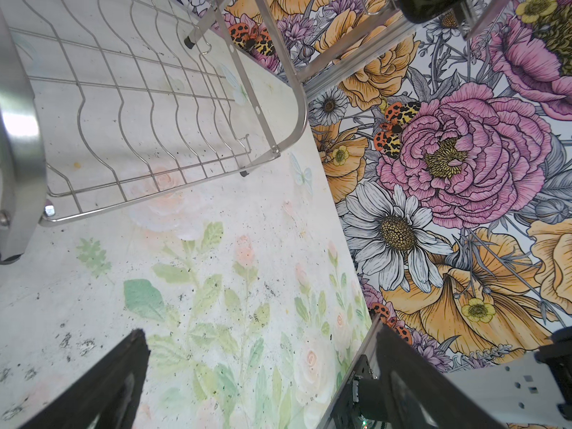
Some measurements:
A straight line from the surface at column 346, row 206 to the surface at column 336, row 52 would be 58 cm long.
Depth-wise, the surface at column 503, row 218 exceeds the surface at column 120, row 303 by 43 cm.
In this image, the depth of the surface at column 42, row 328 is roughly 17 cm.
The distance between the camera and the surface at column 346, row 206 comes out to 84 cm.
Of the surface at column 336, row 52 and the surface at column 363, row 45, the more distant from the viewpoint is the surface at column 363, row 45.
